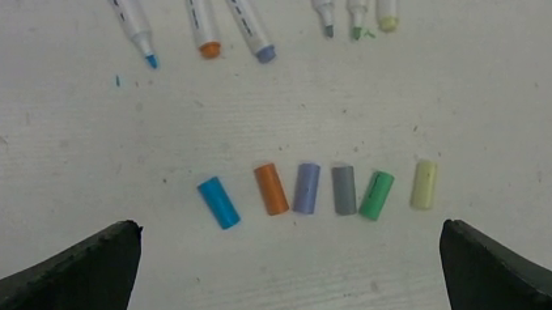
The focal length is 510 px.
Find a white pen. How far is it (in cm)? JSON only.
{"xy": [245, 16], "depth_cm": 30.8}
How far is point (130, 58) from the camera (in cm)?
29.8
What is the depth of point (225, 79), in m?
0.311
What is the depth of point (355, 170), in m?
0.328
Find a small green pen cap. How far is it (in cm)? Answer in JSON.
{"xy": [382, 181], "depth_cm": 32.4}
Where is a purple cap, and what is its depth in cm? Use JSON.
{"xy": [309, 170], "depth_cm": 31.5}
